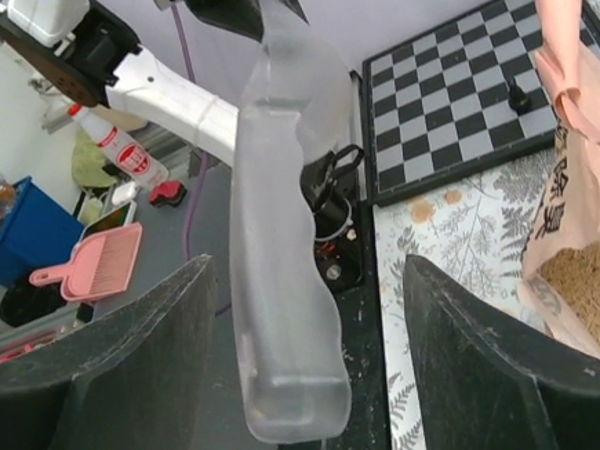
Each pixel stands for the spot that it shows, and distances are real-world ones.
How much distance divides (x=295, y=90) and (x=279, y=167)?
0.138 feet

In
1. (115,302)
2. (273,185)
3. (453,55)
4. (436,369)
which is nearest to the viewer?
(436,369)

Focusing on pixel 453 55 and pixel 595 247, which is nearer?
pixel 595 247

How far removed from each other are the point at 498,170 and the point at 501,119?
6.3 centimetres

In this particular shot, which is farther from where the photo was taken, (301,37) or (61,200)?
(61,200)

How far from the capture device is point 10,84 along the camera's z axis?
2754 mm

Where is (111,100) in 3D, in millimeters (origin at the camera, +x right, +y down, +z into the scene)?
(-205, -136, 587)

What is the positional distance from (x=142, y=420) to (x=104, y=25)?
56.9 centimetres

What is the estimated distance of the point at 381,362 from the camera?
55.2cm

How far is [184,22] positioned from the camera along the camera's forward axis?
2.694 feet

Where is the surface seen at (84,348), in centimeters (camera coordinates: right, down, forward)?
(-3.3, 1.9, 8.4)

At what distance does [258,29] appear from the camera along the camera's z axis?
0.861 feet

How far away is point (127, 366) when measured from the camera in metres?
0.08

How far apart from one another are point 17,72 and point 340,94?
309.4 centimetres

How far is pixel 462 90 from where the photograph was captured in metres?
0.68

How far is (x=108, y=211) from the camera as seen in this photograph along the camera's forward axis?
1058mm

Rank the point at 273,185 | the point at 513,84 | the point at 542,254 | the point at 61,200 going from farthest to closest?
the point at 61,200 → the point at 513,84 → the point at 542,254 → the point at 273,185

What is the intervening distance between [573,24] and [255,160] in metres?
0.20

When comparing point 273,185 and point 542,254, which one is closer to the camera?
point 273,185

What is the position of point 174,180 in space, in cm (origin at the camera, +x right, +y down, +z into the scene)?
(-23.3, -8.4, 101.2)

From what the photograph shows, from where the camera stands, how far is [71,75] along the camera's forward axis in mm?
553

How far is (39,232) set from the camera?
2.32 metres

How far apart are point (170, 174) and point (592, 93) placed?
2.830ft
